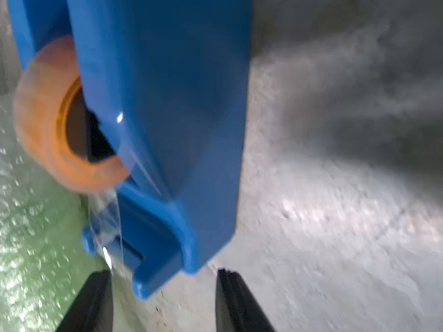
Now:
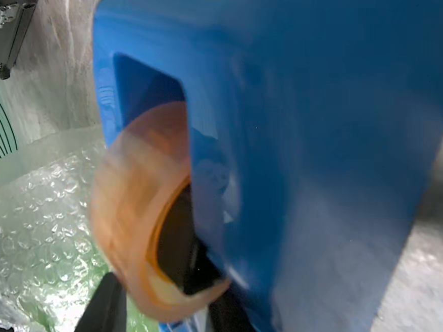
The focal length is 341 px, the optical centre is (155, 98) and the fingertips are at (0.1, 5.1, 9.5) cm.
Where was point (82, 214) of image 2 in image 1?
[2, 160]
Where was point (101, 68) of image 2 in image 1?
[14, 7]
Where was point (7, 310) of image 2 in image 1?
out of view
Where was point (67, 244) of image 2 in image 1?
out of view
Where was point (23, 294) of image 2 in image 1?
out of view
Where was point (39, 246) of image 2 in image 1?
out of view
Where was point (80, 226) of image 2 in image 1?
[0, 171]
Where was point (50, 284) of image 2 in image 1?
out of view
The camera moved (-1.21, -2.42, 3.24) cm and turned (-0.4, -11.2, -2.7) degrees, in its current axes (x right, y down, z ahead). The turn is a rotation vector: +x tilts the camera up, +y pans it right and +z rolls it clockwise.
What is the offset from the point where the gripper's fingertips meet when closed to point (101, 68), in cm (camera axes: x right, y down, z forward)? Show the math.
Match in image 1: (14, 7)
Lens distortion: small, but non-square pixels can throw off triangulation
Depth ≈ 8.2 cm
Right of the camera = (x − centre x) × depth ÷ focal length = (101 − 155) × 8.2 ÷ 341 = -1.3 cm
Down from the camera = (y − centre y) × depth ÷ focal length = (68 − 98) × 8.2 ÷ 341 = -0.7 cm
Offset = (right, down, depth) − fingertips = (-1.3, -0.7, 8.2) − (0.1, 5.1, 9.5) = (-1.4, -5.8, -1.3) cm
Would closing now pinch that exact spot? no
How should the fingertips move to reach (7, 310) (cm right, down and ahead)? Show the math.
Match in image 1: out of view, so can't triangulate
Depth ≈ 17.5 cm
Right of the camera ≈ -7.6 cm
Down from the camera ≈ 10.2 cm
Offset = (right, down, depth) − fingertips = (-7.6, 10.2, 17.5) − (0.1, 5.1, 9.5) = (-7.7, 5.1, 8.0) cm
Would closing now pinch that exact spot? no
